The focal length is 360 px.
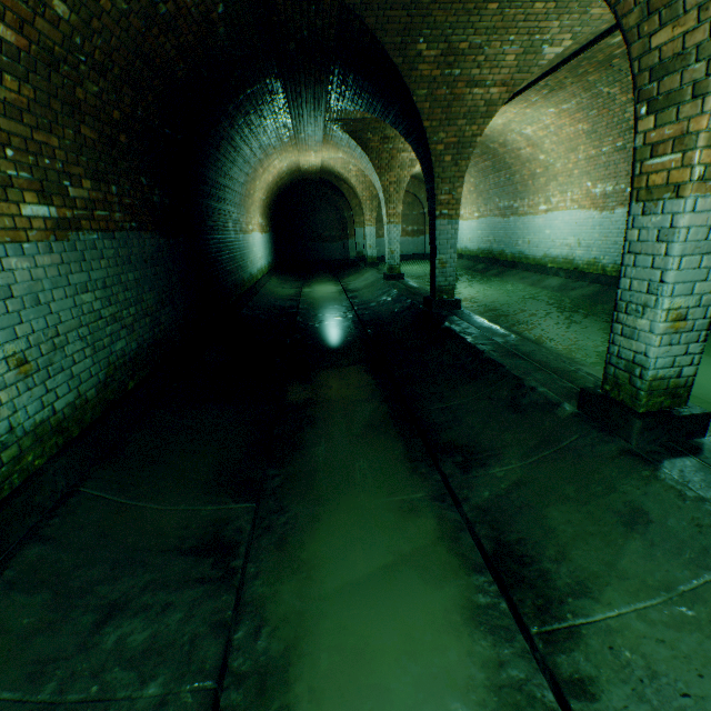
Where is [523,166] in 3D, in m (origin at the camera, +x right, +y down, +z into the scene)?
(5.51, -6.20, 11.64)

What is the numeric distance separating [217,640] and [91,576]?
3.11ft

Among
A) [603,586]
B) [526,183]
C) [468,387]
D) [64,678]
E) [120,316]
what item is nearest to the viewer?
[64,678]

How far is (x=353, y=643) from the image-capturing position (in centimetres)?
203

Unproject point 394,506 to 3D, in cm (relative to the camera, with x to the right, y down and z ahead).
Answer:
(33, 127, 301)

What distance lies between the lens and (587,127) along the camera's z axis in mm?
8547

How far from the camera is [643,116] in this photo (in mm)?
2479

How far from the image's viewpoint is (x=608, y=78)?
6977 mm

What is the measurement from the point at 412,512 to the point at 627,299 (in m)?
2.42

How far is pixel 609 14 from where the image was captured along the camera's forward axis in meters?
4.86

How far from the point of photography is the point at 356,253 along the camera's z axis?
2138 cm

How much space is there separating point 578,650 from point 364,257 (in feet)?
67.7

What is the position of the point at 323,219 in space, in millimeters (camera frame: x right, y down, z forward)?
(-1859, -7991, 20875)

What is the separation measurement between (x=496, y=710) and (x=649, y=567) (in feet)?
3.97

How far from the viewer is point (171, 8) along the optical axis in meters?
3.61

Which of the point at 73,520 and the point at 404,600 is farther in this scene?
the point at 73,520

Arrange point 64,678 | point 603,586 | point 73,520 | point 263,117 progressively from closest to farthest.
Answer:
point 64,678, point 603,586, point 73,520, point 263,117

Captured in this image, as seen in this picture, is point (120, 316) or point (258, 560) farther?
point (120, 316)

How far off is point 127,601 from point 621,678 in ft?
8.80

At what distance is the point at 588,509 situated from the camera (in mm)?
2537

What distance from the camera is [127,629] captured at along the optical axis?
201 centimetres

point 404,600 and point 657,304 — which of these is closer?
point 404,600

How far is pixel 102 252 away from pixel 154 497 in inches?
98.0
